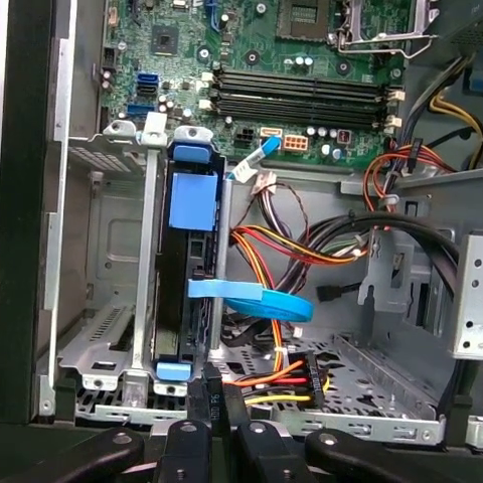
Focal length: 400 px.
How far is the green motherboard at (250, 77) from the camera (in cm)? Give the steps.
Physical span: about 22.3 cm
Edges: (102, 67), (388, 87)
Apparent span = sqrt((388 - 102)^2 + (87 - 67)^2) = 287 px
Distance from the camera = focal length * physical span / apparent span = 400 * 22.3 / 287 = 31.1 cm
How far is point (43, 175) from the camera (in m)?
0.17
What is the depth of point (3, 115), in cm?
16.7
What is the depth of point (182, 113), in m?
0.32
